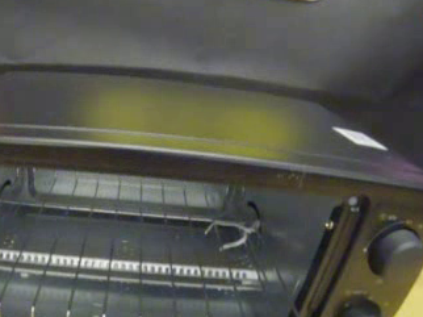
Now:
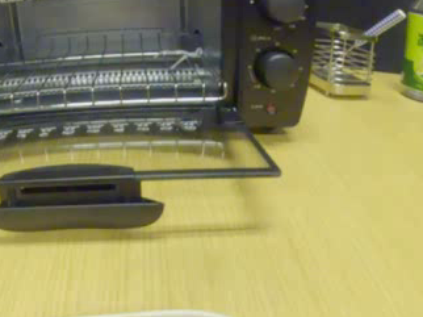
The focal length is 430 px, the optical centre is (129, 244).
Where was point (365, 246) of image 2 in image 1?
out of view
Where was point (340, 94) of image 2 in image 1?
hidden
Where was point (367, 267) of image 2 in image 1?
out of view
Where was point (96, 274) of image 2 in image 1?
out of view
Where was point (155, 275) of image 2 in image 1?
out of view
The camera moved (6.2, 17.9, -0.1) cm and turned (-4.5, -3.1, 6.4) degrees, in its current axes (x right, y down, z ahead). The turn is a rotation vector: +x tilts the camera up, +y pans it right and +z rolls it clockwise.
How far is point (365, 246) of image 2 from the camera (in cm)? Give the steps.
Match in image 1: out of view, so can't triangulate
Estimated depth ~ 23.5 cm
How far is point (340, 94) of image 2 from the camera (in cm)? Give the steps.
Match in image 1: hidden, so can't triangulate
Estimated depth ~ 48.4 cm
